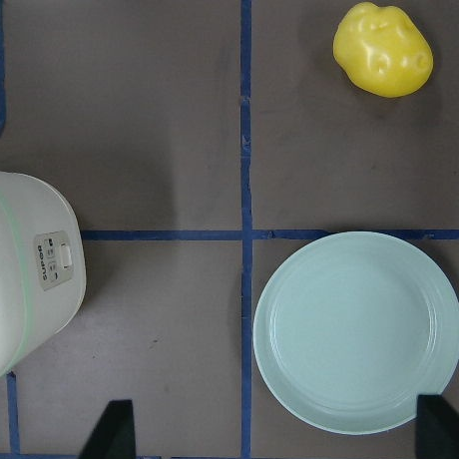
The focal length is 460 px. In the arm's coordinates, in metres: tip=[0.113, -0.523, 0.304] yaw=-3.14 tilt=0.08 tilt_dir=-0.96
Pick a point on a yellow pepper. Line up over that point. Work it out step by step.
Yellow pepper: at (382, 52)
Where the gripper would land: (264, 290)
Offset right in the image ≈ 0.107 m
Offset up in the image ≈ 0.213 m
Image right, in the arm's axes = (cos(yaw), sin(yaw)) = (cos(-3.14), sin(-3.14)) = (-1.000, -0.002)
Image up, in the arm's axes = (-sin(yaw), cos(yaw)) = (0.002, -1.000)
Move = offset right × image right + offset up × image up = 0.107 × (-1.000, -0.002) + 0.213 × (0.002, -1.000) = (-0.107, -0.213) m
Goal = tip + move = (0.113, -0.523) + (-0.107, -0.213) = (0.006, -0.736) m
Length of the move = √((-0.107)² + (-0.213)²) = 0.238 m
Lined up already (within 0.02 m)? 0.238 ≥ 0.02, so no
